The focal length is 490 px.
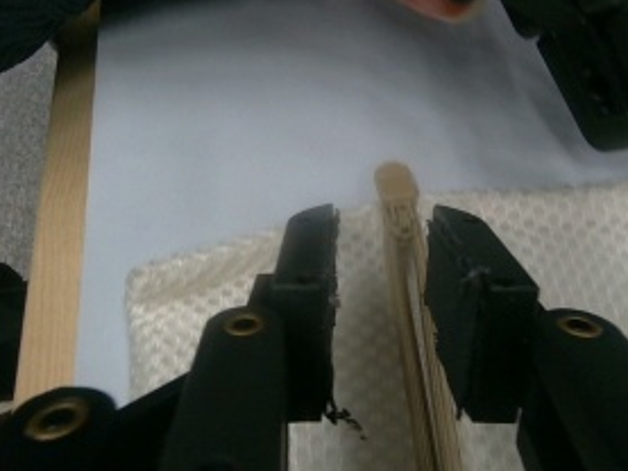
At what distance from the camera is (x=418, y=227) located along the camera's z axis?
137mm

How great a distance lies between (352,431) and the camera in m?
0.118

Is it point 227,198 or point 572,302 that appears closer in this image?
point 572,302

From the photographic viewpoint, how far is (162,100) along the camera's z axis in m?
0.166

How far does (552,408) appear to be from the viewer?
0.063 metres

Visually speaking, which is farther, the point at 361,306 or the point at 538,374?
the point at 361,306

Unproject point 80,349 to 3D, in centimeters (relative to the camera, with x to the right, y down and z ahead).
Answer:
(-6.3, 3.1, 13.5)

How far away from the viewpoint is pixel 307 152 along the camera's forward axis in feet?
0.502

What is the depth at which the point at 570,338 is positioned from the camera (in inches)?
2.52

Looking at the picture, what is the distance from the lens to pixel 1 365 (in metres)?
0.261

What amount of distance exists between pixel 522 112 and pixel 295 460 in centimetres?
12.1

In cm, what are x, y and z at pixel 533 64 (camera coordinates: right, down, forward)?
(7.3, -5.7, 15.9)

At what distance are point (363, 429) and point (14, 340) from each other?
0.238 meters

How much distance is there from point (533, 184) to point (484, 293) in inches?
3.38

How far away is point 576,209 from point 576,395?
94 mm

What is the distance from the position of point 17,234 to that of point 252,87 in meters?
0.871

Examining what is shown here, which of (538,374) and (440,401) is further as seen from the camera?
(440,401)

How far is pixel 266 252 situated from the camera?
131 mm

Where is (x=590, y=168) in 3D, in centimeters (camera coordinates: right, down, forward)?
(8.2, -2.0, 14.2)

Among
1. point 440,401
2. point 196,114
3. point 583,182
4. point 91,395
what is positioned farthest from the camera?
point 196,114

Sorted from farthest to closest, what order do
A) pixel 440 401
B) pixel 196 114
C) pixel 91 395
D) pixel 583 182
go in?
pixel 196 114 → pixel 583 182 → pixel 440 401 → pixel 91 395

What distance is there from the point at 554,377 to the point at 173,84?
0.150 m

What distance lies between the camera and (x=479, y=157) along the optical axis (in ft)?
0.483
